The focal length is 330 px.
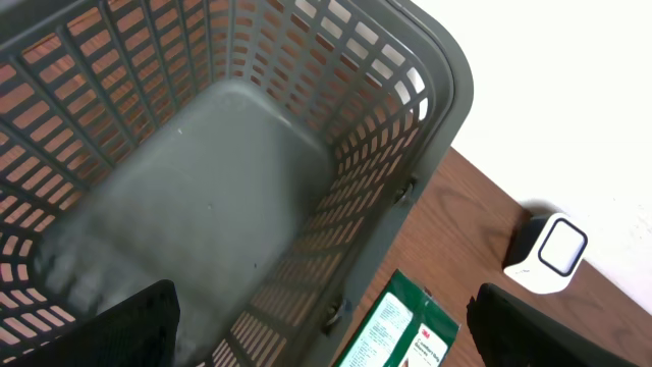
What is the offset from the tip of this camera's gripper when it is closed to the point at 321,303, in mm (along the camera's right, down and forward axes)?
(-3, 40, 110)

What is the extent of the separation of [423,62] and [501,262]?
457mm

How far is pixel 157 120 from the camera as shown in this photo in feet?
1.429

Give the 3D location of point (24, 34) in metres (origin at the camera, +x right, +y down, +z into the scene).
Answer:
(-0.202, -0.099, 0.218)

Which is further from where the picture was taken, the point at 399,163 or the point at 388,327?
the point at 388,327

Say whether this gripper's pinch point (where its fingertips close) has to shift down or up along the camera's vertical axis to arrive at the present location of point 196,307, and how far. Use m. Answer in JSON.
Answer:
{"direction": "down", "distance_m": 0.123}

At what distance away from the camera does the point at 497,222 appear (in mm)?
617

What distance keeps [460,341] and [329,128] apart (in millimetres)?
393

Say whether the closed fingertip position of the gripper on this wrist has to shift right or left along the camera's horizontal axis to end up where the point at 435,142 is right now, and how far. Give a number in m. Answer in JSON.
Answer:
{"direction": "right", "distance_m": 0.079}

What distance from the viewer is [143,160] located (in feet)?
1.462

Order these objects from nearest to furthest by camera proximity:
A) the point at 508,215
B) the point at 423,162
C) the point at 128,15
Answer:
the point at 423,162 → the point at 128,15 → the point at 508,215

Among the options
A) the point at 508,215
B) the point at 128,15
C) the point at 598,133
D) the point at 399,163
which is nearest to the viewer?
the point at 399,163

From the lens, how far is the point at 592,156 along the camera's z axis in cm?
49.7

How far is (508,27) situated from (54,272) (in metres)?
0.641

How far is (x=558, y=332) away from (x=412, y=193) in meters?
0.159

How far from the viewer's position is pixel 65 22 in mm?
234

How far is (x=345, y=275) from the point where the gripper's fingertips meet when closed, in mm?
112

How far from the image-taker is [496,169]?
62.1 centimetres

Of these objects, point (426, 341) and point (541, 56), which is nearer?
point (541, 56)

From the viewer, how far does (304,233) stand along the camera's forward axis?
0.441 metres

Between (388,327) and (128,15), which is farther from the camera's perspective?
(388,327)

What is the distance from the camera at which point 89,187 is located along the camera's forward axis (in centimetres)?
39.8

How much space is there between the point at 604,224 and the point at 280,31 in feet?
2.044

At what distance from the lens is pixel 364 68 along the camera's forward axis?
0.339 metres

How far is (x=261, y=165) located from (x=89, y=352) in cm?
44.6

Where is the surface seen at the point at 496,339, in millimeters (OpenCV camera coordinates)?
(42, 39, 83)

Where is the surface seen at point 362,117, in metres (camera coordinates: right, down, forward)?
(0.042, -0.082, 0.413)
